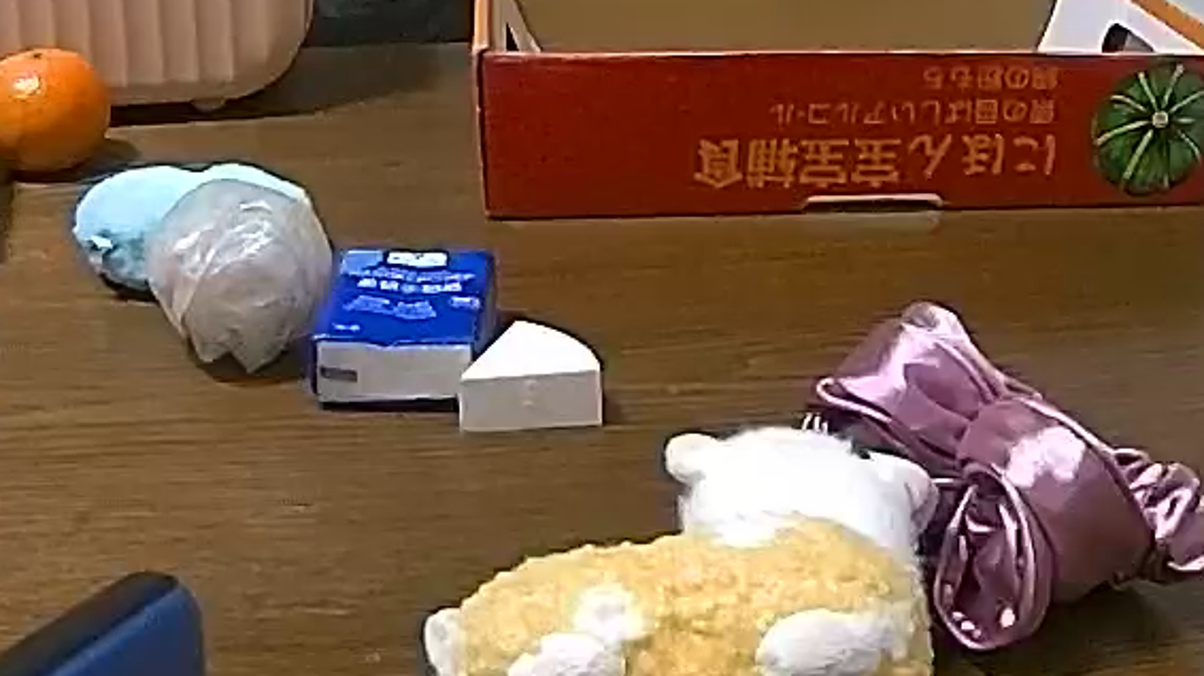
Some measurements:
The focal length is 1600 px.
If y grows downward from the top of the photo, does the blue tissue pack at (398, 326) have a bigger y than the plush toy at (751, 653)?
no

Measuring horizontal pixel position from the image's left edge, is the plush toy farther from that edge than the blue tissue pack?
yes

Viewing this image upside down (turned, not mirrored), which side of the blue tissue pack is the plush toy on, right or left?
left

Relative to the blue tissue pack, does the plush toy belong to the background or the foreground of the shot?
the foreground

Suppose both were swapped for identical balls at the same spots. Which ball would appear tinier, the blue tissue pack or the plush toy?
the blue tissue pack

